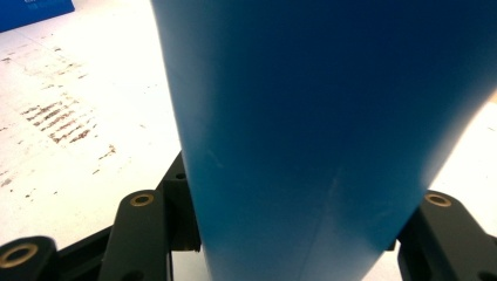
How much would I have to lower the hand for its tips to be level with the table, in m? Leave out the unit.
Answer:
0.066
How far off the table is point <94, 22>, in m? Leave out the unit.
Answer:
0.000
